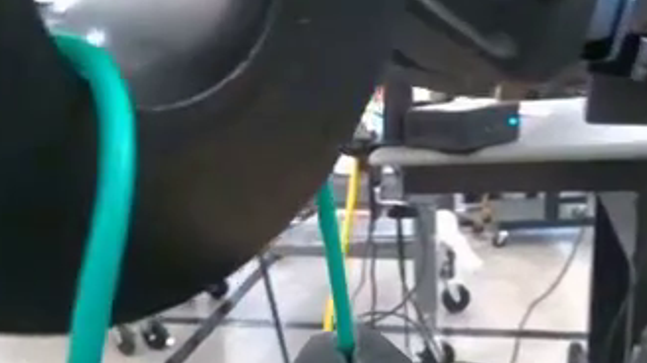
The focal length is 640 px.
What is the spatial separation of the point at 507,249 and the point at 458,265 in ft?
2.313

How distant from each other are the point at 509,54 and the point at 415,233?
1.965 meters

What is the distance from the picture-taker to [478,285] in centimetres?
283.9

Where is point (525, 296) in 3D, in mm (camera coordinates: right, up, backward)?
(844, -487, -2685)

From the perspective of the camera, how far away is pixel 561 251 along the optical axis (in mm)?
3199

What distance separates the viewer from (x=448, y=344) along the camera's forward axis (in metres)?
2.234

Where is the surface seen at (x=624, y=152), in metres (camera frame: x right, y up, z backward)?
(0.364, 0.033, -0.800)

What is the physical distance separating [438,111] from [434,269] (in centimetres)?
127.7

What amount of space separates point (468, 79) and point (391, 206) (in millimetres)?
855

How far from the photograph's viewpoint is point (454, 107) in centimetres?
86.3

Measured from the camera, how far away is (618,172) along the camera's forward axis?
812mm

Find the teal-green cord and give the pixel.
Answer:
(344,328)

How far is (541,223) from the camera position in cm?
347.2

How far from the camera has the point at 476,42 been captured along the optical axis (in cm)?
11.1

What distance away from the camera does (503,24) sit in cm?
11.3
